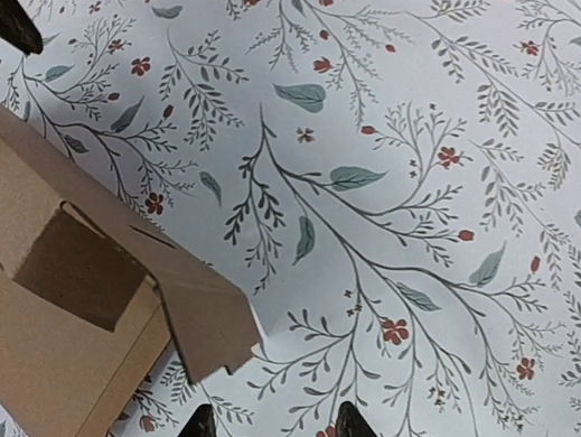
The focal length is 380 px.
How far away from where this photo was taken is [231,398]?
208 millimetres

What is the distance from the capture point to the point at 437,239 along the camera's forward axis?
20.8cm

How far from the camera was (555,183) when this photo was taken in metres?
0.204

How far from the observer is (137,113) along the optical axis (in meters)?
0.241

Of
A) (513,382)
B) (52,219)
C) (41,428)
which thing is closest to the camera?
(52,219)

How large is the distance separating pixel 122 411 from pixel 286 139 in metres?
0.204

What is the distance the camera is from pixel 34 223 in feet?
0.302

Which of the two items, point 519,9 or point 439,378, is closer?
point 439,378

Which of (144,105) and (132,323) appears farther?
(144,105)

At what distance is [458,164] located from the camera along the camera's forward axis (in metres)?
0.213

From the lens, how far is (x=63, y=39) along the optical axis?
263 millimetres

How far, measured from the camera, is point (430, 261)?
20.7 cm

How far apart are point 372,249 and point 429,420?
0.108 m

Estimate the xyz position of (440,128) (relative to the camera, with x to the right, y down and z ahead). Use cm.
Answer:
(9.2, -5.5, 21.7)

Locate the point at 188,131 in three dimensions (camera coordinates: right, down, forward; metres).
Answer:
(-0.065, -0.056, 0.234)

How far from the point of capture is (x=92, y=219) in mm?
100

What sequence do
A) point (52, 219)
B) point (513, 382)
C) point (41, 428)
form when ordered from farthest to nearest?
point (41, 428) > point (513, 382) > point (52, 219)

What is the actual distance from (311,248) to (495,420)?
15.7cm

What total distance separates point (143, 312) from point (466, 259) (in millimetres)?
194

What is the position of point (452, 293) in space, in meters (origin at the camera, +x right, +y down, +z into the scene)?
(0.093, 0.042, 0.203)

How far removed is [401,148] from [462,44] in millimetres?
92

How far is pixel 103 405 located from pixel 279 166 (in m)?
0.191

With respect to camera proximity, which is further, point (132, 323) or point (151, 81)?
point (151, 81)
